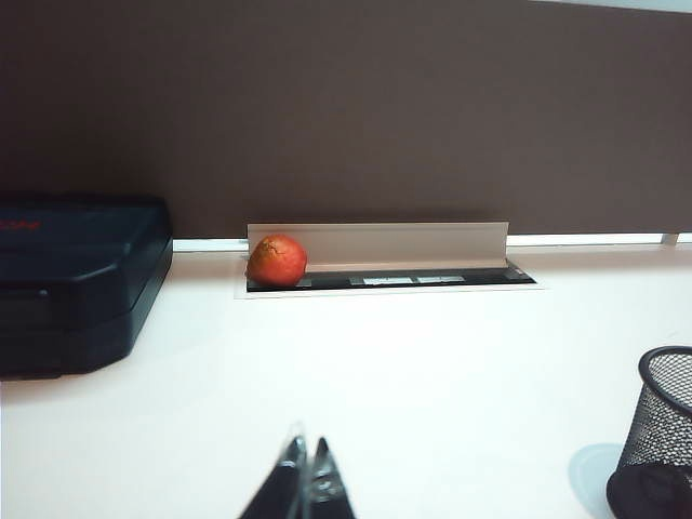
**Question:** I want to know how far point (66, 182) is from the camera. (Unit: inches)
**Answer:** 24.4 inches

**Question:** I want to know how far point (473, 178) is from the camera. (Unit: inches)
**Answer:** 27.9 inches

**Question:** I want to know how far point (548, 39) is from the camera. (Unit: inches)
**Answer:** 25.5 inches

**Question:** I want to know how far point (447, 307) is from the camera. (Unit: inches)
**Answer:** 22.4 inches

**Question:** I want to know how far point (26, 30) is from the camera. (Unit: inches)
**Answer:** 21.6 inches

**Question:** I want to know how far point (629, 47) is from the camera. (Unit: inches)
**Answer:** 26.3 inches

